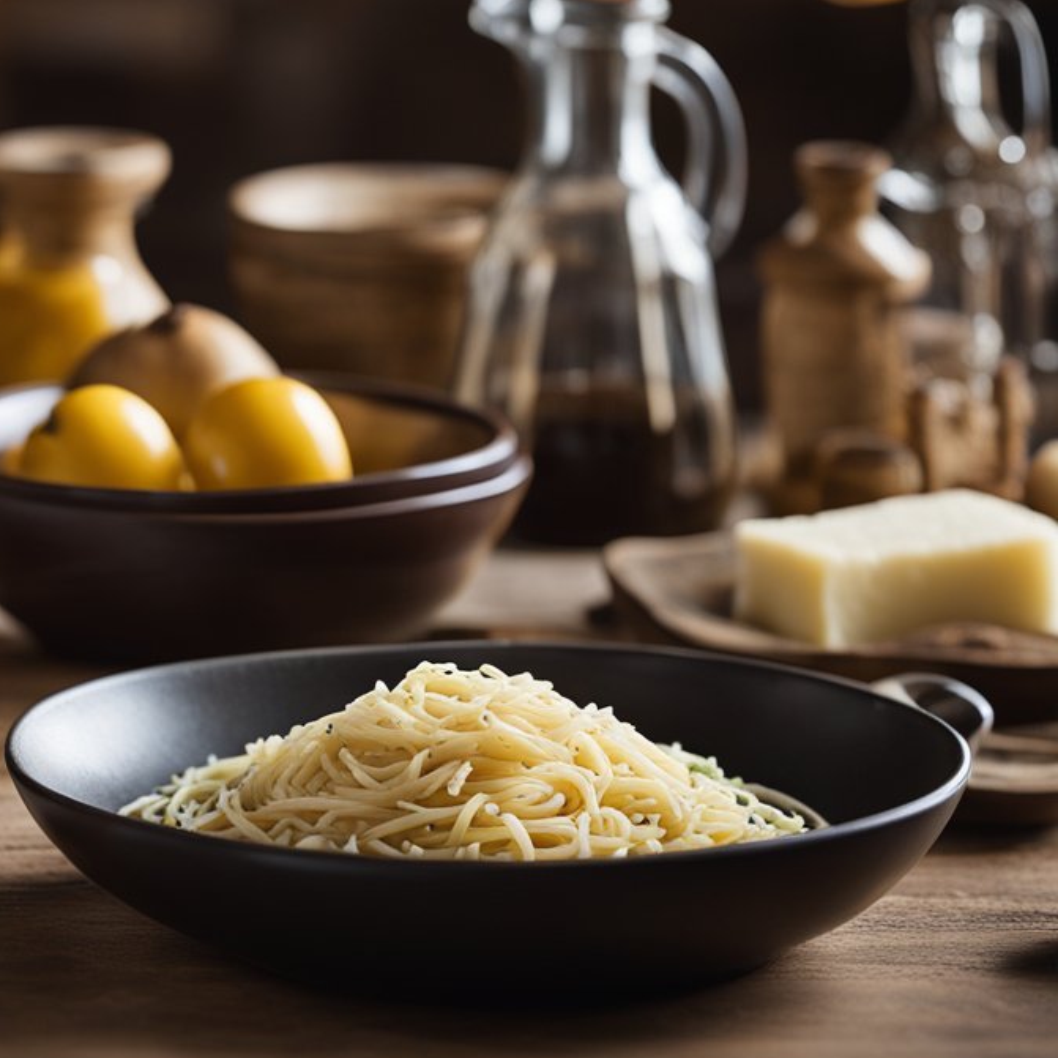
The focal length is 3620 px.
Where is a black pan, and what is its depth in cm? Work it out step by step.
Pixel: (499, 902)
Edges: (30, 811), (943, 825)
Span in the image = sqrt((943 - 30)^2 + (825 - 811)^2) = 913 px
True span ≈ 23.4 cm
Depth = focal length * true span / span in the image = 3620 * 23.4 / 913 = 92.8 cm
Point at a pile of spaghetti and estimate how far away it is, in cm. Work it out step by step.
Pixel: (469, 779)
Edges: (134, 803), (801, 820)
Span in the image = sqrt((801 - 134)^2 + (820 - 803)^2) = 667 px
True span ≈ 17.7 cm
Depth = focal length * true span / span in the image = 3620 * 17.7 / 667 = 96.1 cm
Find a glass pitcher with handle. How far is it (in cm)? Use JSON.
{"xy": [606, 270], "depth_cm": 142.0}
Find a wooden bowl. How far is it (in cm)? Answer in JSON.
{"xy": [208, 549], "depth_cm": 118.7}
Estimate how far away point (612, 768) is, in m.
0.96
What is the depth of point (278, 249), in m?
1.49
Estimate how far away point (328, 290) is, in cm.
147.6
